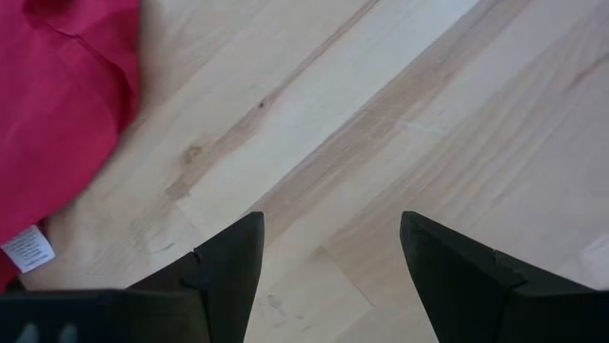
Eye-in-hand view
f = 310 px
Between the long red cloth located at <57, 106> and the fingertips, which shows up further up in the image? the long red cloth located at <57, 106>
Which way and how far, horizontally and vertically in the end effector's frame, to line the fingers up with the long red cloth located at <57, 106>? 18.3 cm to the left / 2.8 cm up
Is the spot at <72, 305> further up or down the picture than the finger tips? down
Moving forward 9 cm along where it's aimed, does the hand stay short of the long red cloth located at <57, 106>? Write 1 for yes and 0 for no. 1
